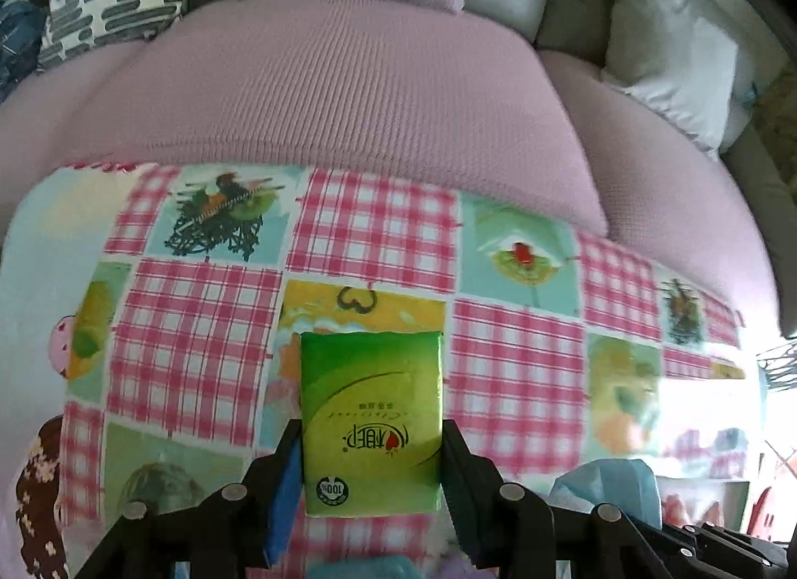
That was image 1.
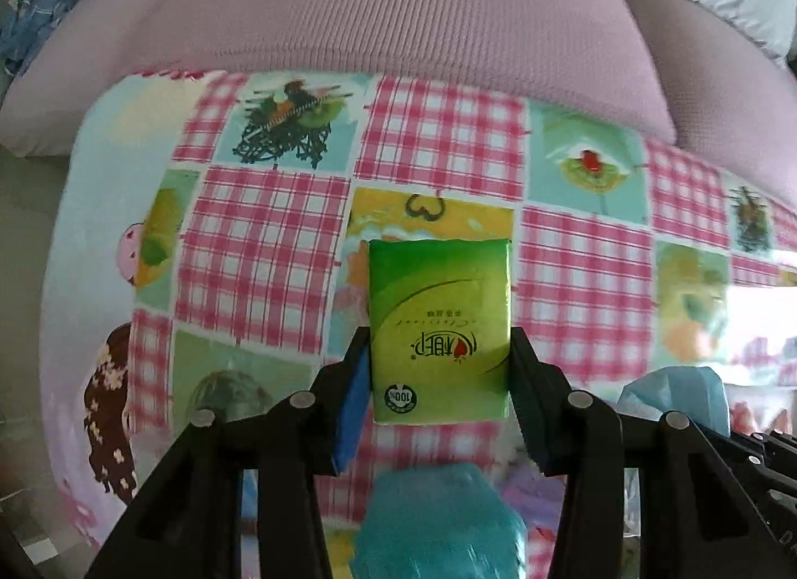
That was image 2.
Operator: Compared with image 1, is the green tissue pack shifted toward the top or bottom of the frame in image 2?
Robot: top
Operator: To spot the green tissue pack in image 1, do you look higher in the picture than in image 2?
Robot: no
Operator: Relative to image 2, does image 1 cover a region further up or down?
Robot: up
